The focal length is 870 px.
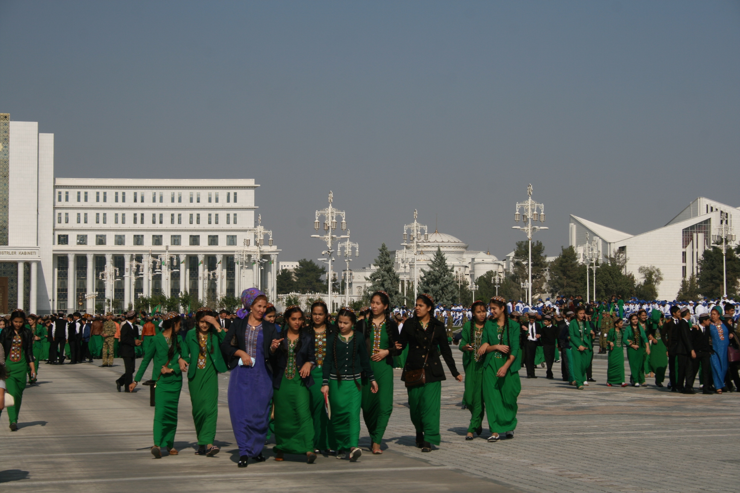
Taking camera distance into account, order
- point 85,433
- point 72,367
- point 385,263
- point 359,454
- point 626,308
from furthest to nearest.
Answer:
1. point 385,263
2. point 626,308
3. point 72,367
4. point 85,433
5. point 359,454

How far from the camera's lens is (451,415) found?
43.1ft

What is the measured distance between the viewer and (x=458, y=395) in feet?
53.4

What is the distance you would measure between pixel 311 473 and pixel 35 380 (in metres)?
14.0

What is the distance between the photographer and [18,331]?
1263 centimetres

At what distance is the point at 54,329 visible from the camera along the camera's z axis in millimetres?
28234

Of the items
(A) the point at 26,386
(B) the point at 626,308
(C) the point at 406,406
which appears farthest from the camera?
(B) the point at 626,308

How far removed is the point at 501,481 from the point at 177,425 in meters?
5.78

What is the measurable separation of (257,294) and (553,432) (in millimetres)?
4290

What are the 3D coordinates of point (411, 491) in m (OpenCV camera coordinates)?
(0.35, 2.03, 7.21)

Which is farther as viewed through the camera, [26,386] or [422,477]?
[26,386]

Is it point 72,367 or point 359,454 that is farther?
point 72,367

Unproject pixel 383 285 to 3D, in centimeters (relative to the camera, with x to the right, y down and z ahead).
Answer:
(114, 320, 7175)

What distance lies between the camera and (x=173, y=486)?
7473 mm

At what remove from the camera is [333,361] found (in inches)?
356

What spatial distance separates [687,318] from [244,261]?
2273 inches

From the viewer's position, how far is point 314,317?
29.7 feet

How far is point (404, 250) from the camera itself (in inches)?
2776

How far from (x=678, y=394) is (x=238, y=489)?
11.6 metres

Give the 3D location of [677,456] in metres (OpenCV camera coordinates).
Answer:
(3.15, 2.15, 8.89)

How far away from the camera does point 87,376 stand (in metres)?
22.7

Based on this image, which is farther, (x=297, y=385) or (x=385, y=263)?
(x=385, y=263)

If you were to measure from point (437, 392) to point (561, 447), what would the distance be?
1505 mm
